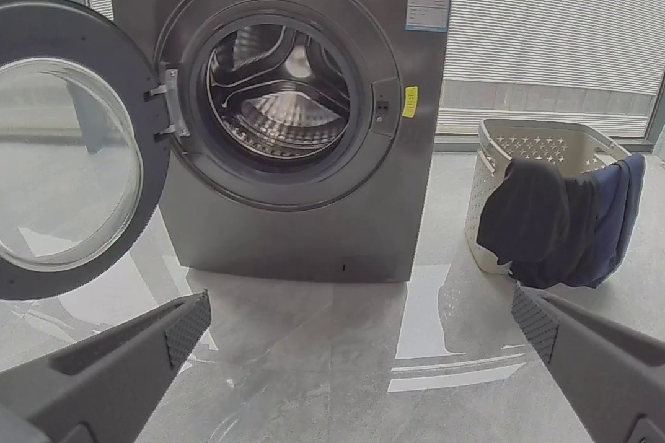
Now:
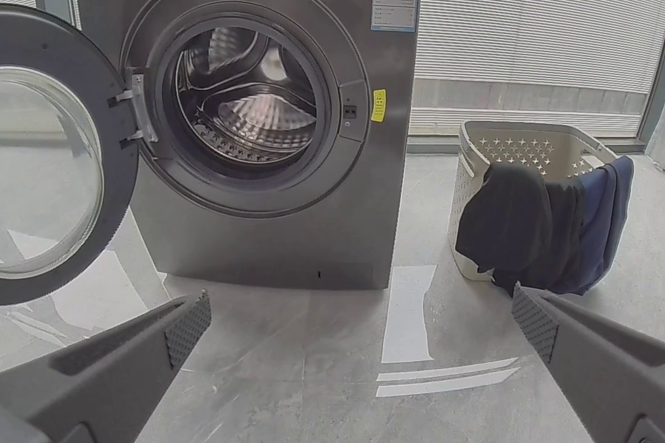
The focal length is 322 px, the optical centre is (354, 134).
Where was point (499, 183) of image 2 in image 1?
[520, 177]
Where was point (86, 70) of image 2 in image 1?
[122, 64]
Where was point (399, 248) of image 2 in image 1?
[417, 242]
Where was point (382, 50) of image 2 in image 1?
[415, 49]
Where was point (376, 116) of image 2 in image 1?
[407, 112]
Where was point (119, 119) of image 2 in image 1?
[153, 113]
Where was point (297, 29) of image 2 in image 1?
[334, 27]
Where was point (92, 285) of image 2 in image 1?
[112, 280]
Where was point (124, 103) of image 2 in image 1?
[158, 97]
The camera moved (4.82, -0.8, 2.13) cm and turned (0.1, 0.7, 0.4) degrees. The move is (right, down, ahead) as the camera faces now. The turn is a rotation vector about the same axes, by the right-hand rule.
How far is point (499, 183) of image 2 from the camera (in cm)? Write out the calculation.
Match in image 1: (520, 177)
Lens distortion: too large to triangulate
Estimated depth ≈ 59.0 cm
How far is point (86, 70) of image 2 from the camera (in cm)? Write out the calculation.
Match in image 1: (122, 64)
Lens distortion: too large to triangulate
Estimated depth ≈ 40.4 cm
